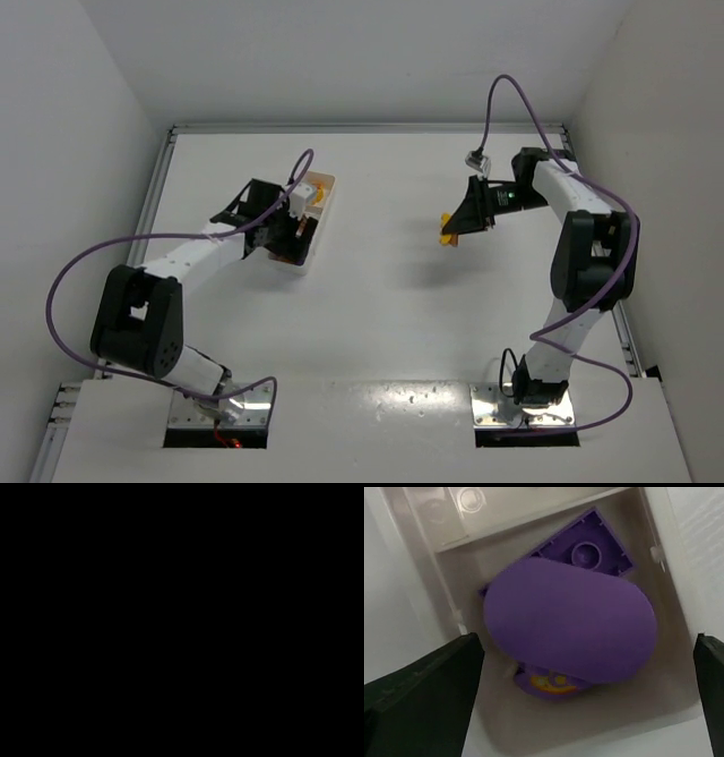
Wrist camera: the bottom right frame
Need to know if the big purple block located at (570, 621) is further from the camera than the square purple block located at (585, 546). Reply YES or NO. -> NO
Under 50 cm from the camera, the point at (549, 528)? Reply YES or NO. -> YES
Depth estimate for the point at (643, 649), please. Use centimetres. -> Approx. 15.0 cm
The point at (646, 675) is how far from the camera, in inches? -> Approx. 7.4 in
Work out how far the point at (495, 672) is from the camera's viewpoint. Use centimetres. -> Approx. 19.1 cm
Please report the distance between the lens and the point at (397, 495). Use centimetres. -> Approx. 16.0 cm
